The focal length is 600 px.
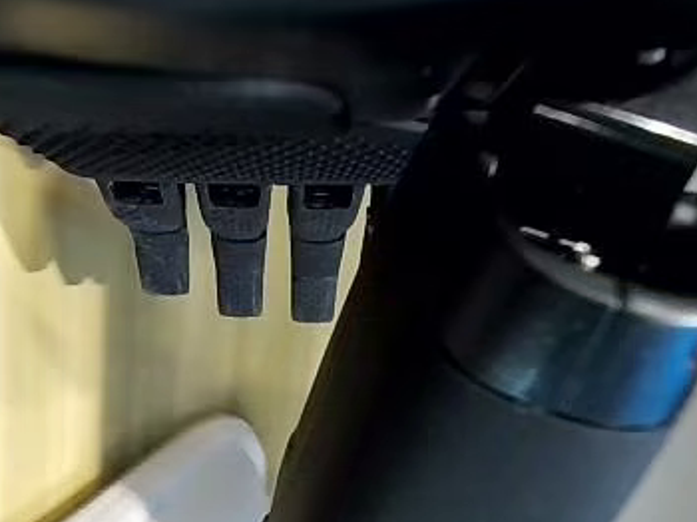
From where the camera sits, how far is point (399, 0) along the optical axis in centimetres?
5.0

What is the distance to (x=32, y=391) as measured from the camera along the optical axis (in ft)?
0.644

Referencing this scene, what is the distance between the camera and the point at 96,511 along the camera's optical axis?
0.224m

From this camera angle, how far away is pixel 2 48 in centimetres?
5.1

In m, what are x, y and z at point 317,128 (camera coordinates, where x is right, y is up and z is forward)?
(-0.003, 0.014, 0.066)

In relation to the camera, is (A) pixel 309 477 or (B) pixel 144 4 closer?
(B) pixel 144 4

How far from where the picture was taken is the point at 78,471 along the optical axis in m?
0.221

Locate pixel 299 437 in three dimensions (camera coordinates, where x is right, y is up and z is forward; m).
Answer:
(-0.006, -0.022, 0.075)

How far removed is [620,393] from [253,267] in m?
0.115

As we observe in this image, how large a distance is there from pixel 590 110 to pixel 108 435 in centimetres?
23.0

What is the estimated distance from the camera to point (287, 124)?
0.064 meters

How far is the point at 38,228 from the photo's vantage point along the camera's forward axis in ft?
0.624

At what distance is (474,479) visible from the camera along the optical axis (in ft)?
0.192

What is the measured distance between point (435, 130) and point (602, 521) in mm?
43

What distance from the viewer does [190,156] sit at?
82 mm

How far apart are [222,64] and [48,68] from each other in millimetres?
15

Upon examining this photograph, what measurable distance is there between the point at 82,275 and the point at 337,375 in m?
0.174

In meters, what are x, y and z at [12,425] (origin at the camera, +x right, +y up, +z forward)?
(-0.112, -0.055, 0.191)
